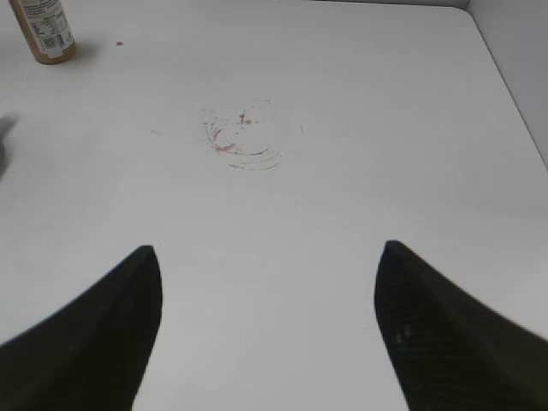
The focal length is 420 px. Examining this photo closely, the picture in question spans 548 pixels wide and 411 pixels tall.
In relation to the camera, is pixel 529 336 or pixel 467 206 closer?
pixel 529 336

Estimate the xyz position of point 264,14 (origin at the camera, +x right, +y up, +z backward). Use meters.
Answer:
(-0.016, 0.250, -0.600)

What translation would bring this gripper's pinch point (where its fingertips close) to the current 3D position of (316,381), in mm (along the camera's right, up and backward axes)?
(29, -108, -173)

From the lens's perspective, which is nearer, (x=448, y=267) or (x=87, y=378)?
(x=87, y=378)

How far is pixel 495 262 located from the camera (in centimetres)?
35.7

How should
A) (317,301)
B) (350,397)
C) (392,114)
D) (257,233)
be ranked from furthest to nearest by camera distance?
(392,114), (257,233), (317,301), (350,397)

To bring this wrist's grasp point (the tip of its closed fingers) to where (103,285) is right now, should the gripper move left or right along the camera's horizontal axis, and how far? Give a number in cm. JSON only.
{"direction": "left", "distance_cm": 3.7}

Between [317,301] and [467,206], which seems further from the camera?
[467,206]

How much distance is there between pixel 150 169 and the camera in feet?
1.337

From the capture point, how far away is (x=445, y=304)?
0.282ft

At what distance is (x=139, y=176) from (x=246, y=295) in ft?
0.524

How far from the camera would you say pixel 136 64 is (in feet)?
1.685

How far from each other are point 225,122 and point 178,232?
14.5 centimetres

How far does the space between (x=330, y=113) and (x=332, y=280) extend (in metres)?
0.204

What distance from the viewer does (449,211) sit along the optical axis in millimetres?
388

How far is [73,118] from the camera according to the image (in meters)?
0.449

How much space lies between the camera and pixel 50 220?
36.8cm

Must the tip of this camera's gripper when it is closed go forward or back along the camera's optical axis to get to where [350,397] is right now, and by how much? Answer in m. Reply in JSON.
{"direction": "forward", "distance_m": 0.168}

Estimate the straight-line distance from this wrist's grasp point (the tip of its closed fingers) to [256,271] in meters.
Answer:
0.227

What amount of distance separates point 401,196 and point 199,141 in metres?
0.209

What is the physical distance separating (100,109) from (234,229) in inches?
8.53

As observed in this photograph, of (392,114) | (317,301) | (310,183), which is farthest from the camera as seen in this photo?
(392,114)

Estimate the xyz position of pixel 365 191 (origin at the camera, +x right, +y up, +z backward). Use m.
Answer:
(0.085, -0.001, -0.400)

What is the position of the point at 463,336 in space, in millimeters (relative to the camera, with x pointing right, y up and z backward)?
(33, -26, -75)

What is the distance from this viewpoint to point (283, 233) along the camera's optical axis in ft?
1.206

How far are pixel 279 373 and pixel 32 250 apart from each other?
0.737 ft

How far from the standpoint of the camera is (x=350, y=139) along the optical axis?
44.4 centimetres
